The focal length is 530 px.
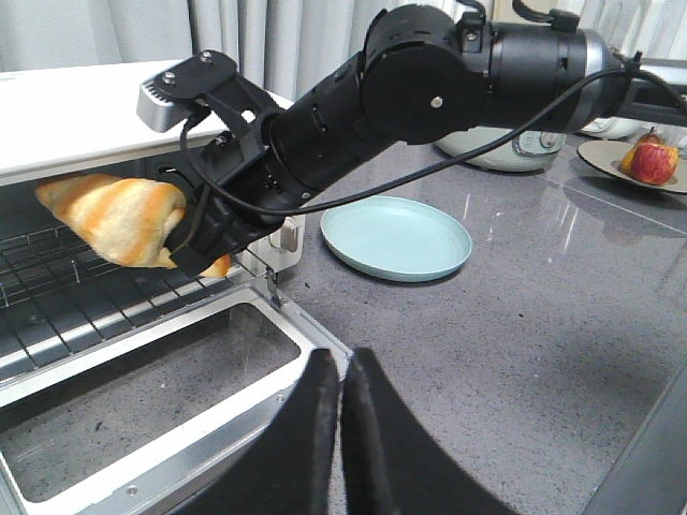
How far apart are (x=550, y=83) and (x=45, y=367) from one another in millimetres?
393

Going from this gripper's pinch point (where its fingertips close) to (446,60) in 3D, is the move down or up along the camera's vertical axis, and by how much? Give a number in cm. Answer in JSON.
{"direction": "up", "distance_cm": 11.8}

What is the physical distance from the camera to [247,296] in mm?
511

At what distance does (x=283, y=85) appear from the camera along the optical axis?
831 millimetres

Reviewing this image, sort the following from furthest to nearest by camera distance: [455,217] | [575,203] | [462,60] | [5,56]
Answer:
[575,203]
[455,217]
[5,56]
[462,60]

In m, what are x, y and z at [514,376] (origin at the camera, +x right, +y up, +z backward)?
(0.164, -0.135, -0.513)

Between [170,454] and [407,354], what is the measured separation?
24.2cm

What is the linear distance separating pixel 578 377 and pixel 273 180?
0.376 m

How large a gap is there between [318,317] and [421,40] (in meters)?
0.352

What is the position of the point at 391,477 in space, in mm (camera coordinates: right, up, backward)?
(6, -30, -67)

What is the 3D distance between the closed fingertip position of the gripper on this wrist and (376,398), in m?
0.029

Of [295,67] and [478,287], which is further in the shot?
[295,67]

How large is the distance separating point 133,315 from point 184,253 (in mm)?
132

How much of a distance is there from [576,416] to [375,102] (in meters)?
0.362

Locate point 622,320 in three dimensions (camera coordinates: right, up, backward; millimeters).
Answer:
(319, -96, -612)

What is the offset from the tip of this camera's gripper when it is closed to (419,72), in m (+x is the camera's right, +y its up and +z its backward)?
(0.038, 0.115, -0.148)

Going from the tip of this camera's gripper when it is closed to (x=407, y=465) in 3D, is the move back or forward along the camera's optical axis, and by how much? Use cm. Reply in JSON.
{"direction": "back", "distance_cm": 4.6}

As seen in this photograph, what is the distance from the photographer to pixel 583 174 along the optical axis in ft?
3.242

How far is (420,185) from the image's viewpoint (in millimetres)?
865

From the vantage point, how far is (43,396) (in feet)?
1.401

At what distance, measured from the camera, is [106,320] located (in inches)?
17.66

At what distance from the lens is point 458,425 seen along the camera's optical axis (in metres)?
0.454

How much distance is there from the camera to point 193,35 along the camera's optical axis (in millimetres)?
716

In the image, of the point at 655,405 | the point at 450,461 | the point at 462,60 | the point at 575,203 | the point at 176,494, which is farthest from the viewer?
the point at 575,203

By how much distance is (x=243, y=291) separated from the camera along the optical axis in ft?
1.691

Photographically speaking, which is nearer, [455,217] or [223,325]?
[223,325]

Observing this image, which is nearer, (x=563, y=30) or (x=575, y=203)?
(x=563, y=30)
